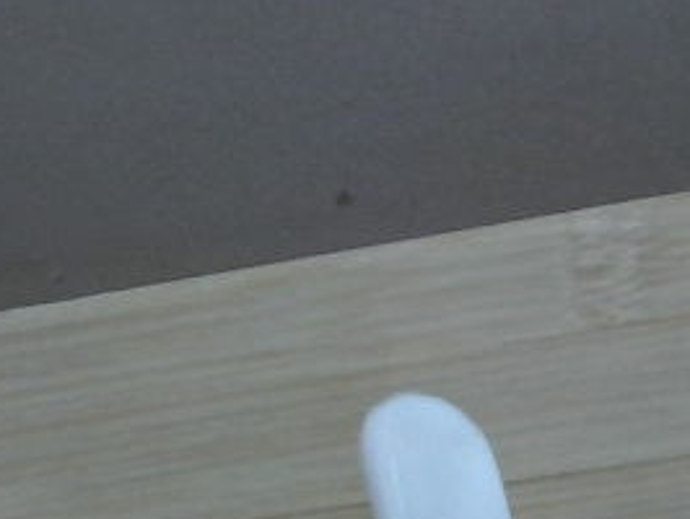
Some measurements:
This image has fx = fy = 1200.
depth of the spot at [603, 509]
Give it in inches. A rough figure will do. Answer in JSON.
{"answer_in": 8}
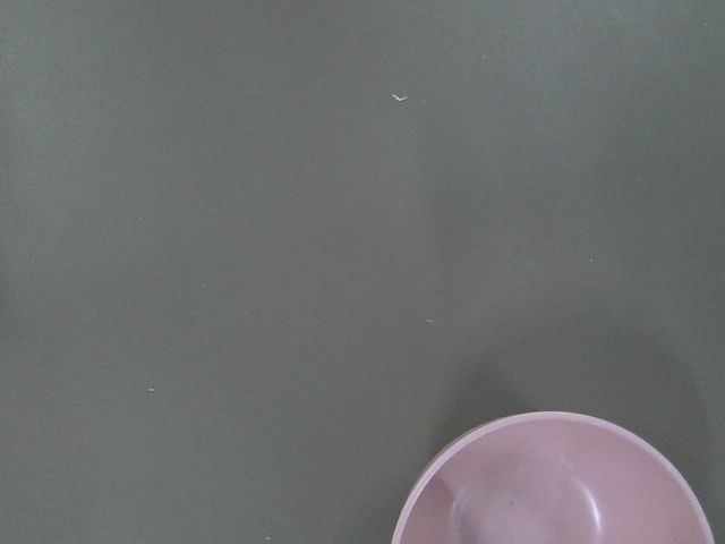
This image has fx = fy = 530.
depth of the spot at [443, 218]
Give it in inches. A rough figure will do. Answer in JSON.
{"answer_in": 11}
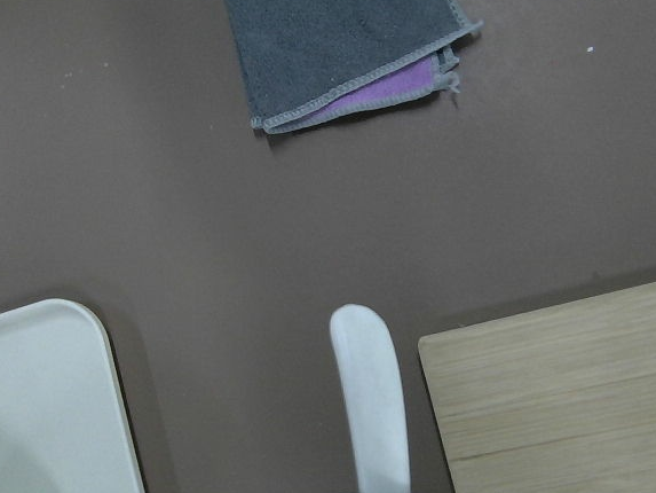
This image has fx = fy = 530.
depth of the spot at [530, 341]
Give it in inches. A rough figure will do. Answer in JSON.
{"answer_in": 11}
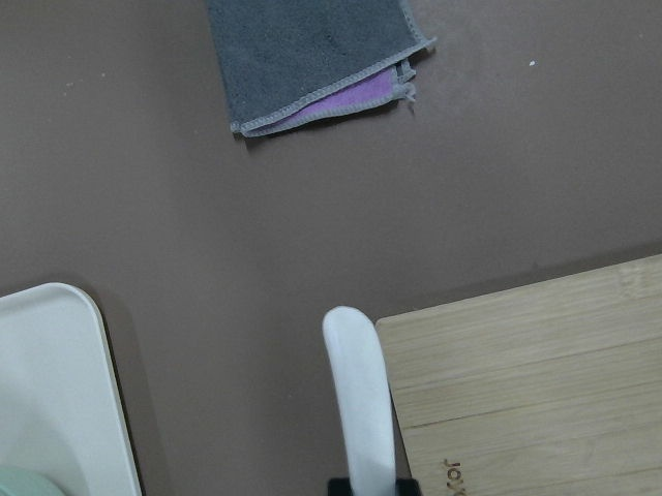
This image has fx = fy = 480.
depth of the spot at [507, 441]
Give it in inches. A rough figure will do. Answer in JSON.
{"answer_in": 11}
